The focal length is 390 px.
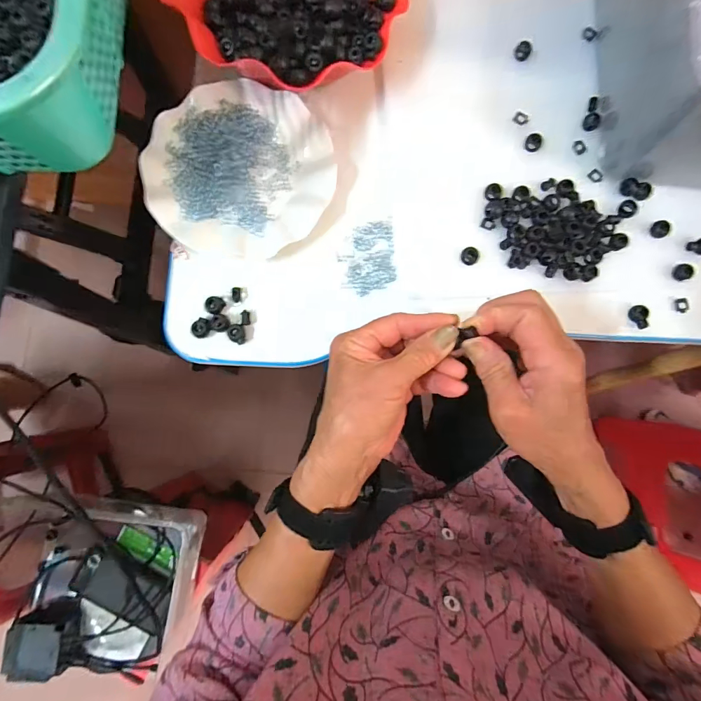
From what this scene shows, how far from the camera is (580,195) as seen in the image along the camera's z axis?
402 millimetres

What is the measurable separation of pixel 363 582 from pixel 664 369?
69.6cm

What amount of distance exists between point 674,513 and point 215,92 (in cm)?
133.2

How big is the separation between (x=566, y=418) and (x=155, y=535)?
0.649 meters

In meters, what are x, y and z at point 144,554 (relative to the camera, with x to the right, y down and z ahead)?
(-0.331, 0.328, 0.631)

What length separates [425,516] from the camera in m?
0.394

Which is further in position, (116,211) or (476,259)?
(116,211)

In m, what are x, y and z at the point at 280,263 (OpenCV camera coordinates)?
(-0.068, -0.085, 0.387)

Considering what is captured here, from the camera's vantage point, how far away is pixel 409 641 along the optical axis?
0.865 ft

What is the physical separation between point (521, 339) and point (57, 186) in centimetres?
51.4

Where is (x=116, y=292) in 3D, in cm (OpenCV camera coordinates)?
(-30.0, -7.4, 50.4)

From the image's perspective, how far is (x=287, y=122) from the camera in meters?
0.402

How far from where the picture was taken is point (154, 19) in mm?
505

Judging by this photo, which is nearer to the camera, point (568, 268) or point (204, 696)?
point (204, 696)

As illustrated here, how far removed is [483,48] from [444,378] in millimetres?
393

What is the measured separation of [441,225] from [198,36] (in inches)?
11.10

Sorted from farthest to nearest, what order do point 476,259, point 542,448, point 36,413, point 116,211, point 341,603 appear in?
point 36,413 > point 116,211 > point 476,259 > point 341,603 > point 542,448

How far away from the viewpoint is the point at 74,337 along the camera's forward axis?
1.206 m

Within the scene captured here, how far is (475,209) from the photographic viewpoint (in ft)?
1.322

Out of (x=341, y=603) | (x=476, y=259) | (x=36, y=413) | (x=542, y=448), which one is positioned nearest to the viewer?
(x=542, y=448)

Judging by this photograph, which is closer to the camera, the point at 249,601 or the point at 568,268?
the point at 249,601

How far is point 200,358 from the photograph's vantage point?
0.372 m

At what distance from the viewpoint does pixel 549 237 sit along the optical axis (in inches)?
15.42
